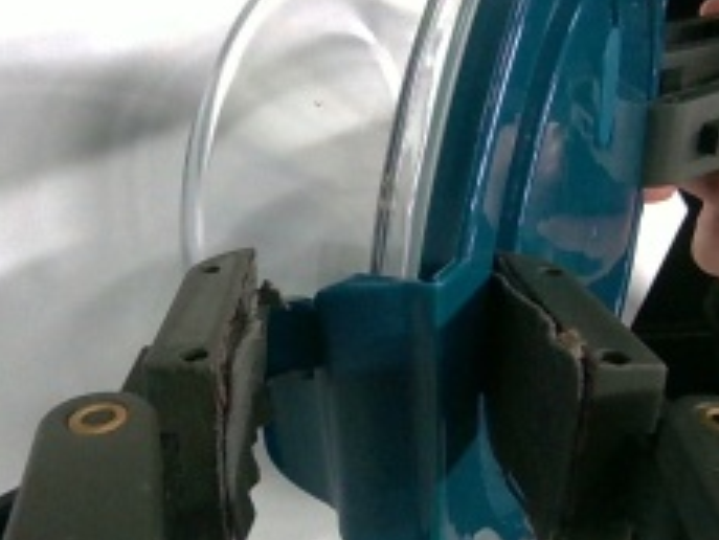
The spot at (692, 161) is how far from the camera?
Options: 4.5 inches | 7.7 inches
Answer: 7.7 inches
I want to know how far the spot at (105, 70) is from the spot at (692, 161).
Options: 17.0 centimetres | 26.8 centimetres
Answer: 17.0 centimetres
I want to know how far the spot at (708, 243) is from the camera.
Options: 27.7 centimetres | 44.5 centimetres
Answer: 27.7 centimetres
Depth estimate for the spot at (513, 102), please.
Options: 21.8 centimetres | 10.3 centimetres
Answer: 10.3 centimetres
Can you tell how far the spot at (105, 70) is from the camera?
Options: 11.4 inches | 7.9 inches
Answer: 7.9 inches
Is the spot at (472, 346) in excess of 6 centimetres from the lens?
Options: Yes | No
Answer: Yes
